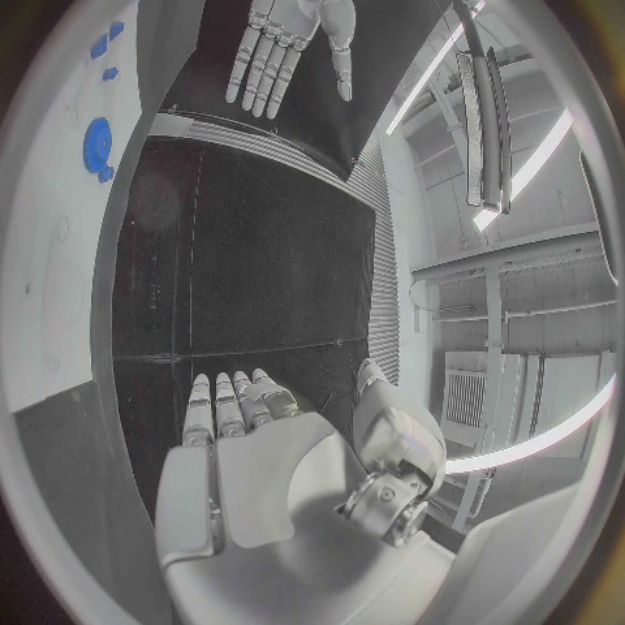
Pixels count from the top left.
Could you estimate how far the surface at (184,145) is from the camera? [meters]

0.558

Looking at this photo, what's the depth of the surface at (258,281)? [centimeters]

77.0

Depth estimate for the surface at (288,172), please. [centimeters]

86.6

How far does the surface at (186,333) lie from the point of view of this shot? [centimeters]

60.4

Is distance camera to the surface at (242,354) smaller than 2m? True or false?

true

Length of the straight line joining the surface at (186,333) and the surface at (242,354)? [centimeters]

24.7

